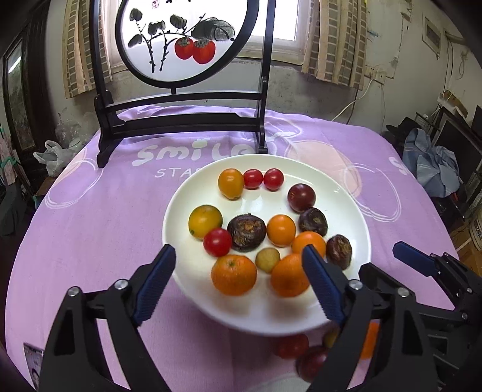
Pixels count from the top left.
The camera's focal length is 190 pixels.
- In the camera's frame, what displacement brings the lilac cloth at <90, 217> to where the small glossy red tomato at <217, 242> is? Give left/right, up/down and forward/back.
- right by 212 millimeters / down by 13 millimeters / back by 45 millimeters
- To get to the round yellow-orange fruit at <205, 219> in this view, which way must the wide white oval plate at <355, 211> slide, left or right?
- left
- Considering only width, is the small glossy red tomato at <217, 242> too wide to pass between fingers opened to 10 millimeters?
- yes
